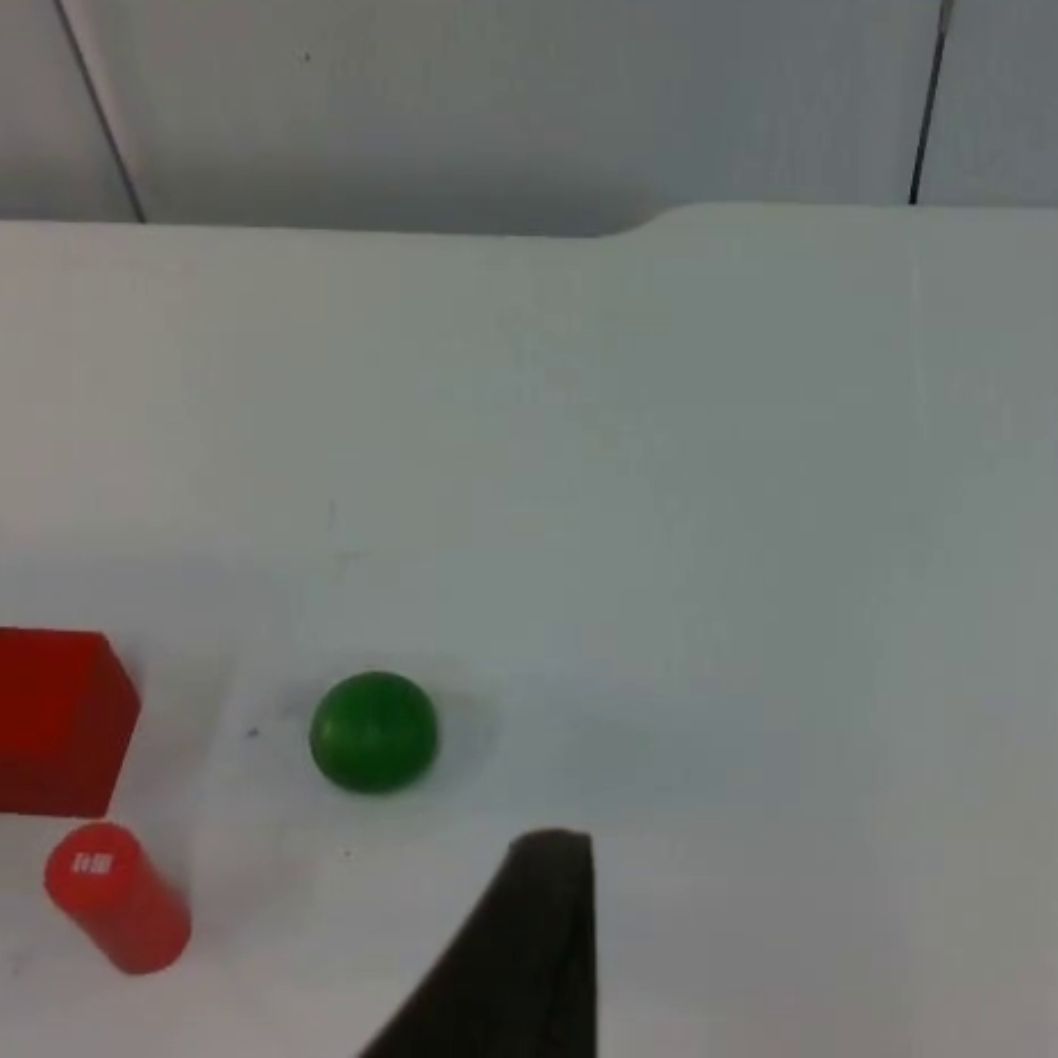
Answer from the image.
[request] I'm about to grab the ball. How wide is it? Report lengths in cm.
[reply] 4.5
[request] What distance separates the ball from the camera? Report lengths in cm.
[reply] 48.0
